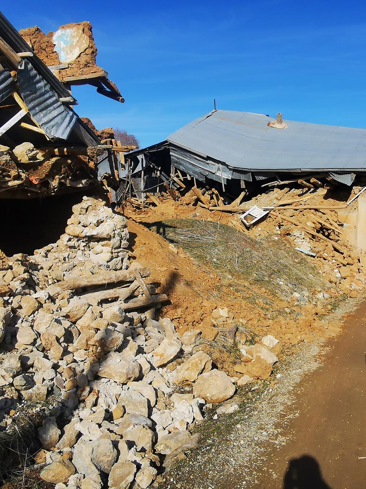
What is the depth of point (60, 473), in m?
3.408
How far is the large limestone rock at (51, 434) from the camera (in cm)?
373.4
